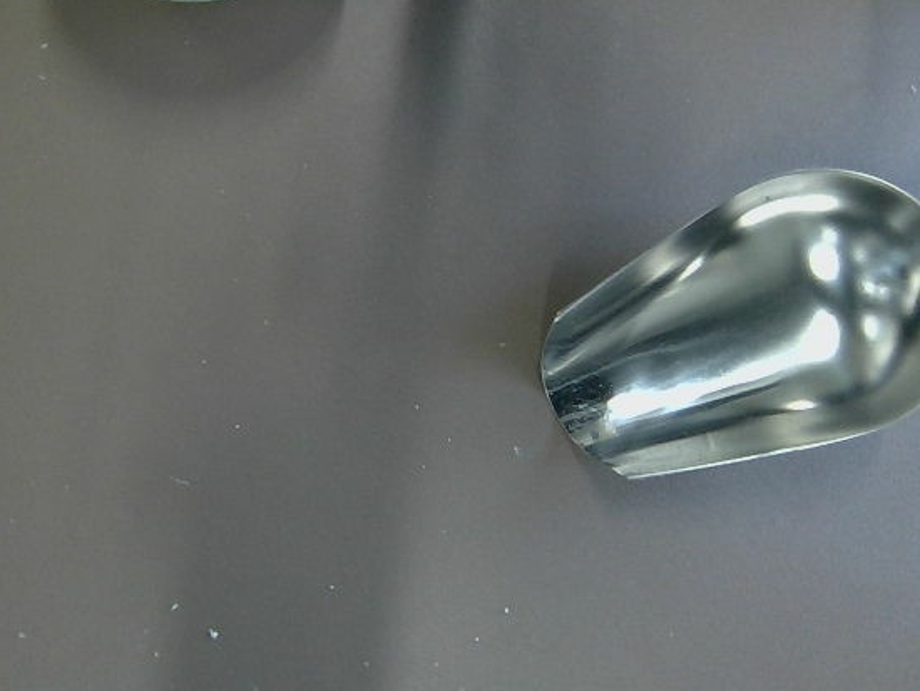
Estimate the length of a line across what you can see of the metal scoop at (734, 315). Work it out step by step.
Physical span ≈ 9.4 cm
Opposite edges: (714, 208), (762, 457)
Span in pixels = √((762 − 714)² + (457 − 208)²) = 254 px
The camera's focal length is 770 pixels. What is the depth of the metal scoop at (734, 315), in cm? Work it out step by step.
Depth = focal length × physical span / span in pixels = 770 × 9.4 / 254 = 28.5 cm
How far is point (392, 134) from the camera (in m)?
0.329
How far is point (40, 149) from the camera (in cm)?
33.6
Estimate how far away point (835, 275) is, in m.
0.282
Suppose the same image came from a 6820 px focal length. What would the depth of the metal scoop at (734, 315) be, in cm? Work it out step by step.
Depth = focal length × physical span / span in pixels = 6820 × 9.4 / 254 = 252.4 cm
